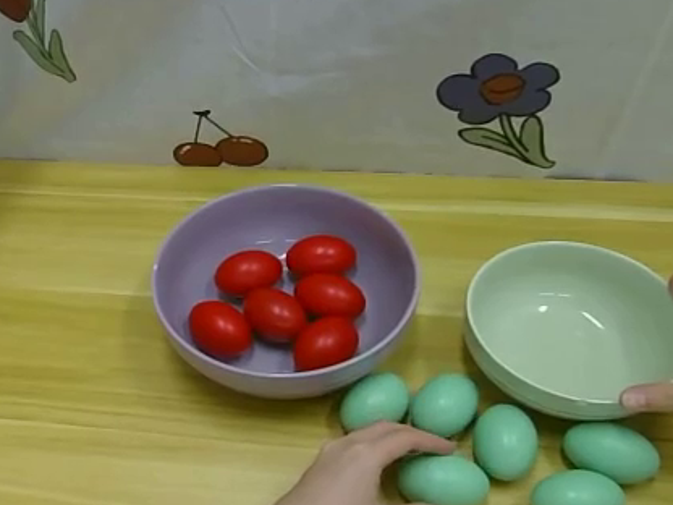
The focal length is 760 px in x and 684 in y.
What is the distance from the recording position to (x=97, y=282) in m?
0.67

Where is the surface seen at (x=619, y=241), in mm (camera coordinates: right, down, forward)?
(242, -12, 697)

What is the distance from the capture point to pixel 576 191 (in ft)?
2.46

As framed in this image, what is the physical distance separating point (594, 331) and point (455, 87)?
25.3 centimetres

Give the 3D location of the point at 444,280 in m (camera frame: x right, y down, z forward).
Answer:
(0.090, 0.026, 0.665)

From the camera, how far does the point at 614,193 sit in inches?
29.40

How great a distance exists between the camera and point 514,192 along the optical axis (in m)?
0.74

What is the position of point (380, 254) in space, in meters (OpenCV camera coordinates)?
(0.034, 0.001, 0.628)

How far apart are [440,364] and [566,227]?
0.646 ft

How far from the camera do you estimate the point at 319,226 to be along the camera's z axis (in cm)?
64.8

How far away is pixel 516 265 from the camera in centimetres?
60.2

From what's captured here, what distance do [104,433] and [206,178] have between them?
1.030 ft

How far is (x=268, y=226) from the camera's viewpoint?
0.64 m

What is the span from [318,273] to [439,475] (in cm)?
20.2

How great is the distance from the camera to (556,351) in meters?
0.59

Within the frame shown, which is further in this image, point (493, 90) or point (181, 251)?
point (493, 90)

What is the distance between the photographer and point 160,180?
2.513 ft

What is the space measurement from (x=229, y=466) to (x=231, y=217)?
0.712ft

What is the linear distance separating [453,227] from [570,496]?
0.905 feet
